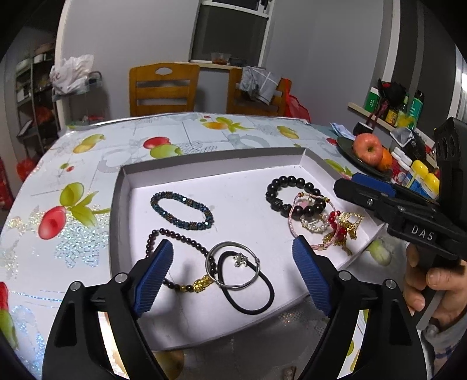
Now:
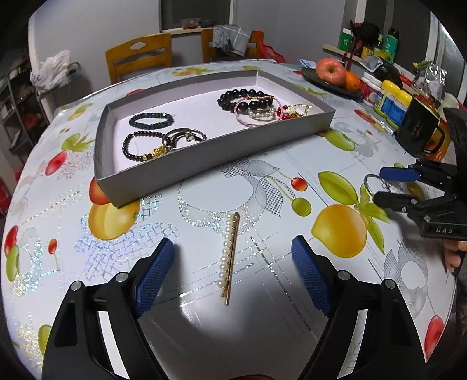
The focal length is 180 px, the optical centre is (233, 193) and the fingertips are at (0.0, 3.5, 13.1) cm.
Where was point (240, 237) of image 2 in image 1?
out of view
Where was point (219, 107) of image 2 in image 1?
[267, 203]
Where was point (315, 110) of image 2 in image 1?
[369, 222]
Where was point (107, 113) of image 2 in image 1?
[122, 180]
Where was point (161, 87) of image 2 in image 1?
[196, 157]
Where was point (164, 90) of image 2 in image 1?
[200, 162]
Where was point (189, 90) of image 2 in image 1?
[229, 166]
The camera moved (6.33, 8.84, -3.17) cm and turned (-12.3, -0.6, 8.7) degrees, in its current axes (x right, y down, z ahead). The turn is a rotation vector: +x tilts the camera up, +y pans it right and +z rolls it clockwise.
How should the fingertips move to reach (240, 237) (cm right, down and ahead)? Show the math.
Match in image 1: out of view, so can't triangulate
Estimated depth ≈ 12.9 cm
Right of the camera = (x − centre x) × depth ÷ focal length = (240 − 233) × 12.9 ÷ 180 = 0.5 cm
Down from the camera = (y − centre y) × depth ÷ focal length = (237 − 193) × 12.9 ÷ 180 = 3.2 cm
From the fingertips = (right, down, depth) − fingertips = (0.5, 3.2, 12.9) − (0.0, 3.5, 13.1) = (0.5, -0.3, -0.2) cm
Is that point where the fingertips would close? yes
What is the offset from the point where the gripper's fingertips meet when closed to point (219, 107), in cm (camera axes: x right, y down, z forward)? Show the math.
Match in image 1: (267, 203)
Lens distortion: too large to triangulate
Estimated depth ≈ 25.1 cm
Right of the camera ≈ -2.2 cm
Down from the camera ≈ -13.0 cm
From the fingertips = (right, down, depth) − fingertips = (-2.2, -13.0, 25.1) − (0.0, 3.5, 13.1) = (-2.2, -16.5, 12.0) cm
Is that point where the fingertips would close? no
